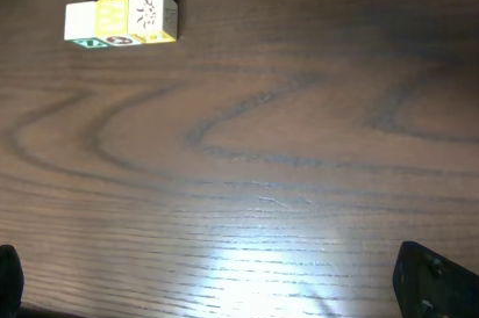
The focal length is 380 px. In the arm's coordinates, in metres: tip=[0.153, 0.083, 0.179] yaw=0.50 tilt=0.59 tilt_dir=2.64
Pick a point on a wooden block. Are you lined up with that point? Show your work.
Wooden block: pixel (80, 11)
Going straight down, the gripper lands at: (289, 202)
Offset right in the image ≈ -0.161 m
Offset up in the image ≈ 0.150 m
Image right, in the arm's axes = (cos(yaw), sin(yaw)) = (cos(0.50), sin(0.50)) = (0.878, 0.479)
Image up, in the arm's axes = (-sin(yaw), cos(yaw)) = (-0.479, 0.878)
Move = offset right × image right + offset up × image up = -0.161 × (0.878, 0.479) + 0.150 × (-0.479, 0.878) = (-0.213, 0.055) m
New position = tip + move = (0.153, 0.083) + (-0.213, 0.055) = (-0.060, 0.138) m
Length of the move = √((-0.213)² + 0.055²) = 0.220 m
Lined up (within 0.02 m)? 0.220 ≥ 0.02, so no
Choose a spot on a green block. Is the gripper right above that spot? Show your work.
Green block: pixel (91, 43)
Going straight down, the gripper lands at: (289, 202)
Offset right in the image ≈ -0.164 m
Offset up in the image ≈ 0.128 m
Image right, in the arm's axes = (cos(yaw), sin(yaw)) = (cos(0.50), sin(0.50)) = (0.878, 0.479)
Image up, in the arm's axes = (-sin(yaw), cos(yaw)) = (-0.479, 0.878)
Move = offset right × image right + offset up × image up = -0.164 × (0.878, 0.479) + 0.128 × (-0.479, 0.878) = (-0.205, 0.034) m
New position = tip + move = (0.153, 0.083) + (-0.205, 0.034) = (-0.052, 0.117) m
Length of the move = √((-0.205)² + 0.034²) = 0.208 m
Lined up (within 0.02 m)? 0.208 ≥ 0.02, so no
